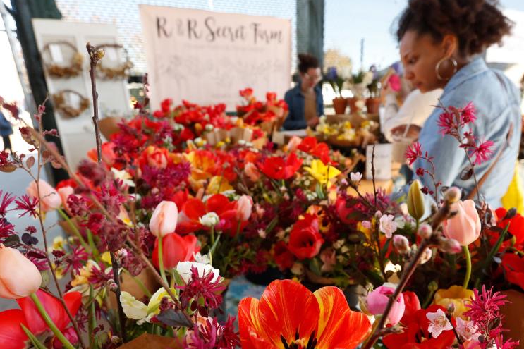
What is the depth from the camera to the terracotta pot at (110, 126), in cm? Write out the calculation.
Opposite edges: (108, 116), (108, 140)
Real size across the line of sight ≈ 10.2 cm
Size in the image = 140 − 116 = 24 px
Focal length ≈ 340 px
Depth = focal length × real size / size in the image = 340 × 10.2 / 24 = 144.5 cm
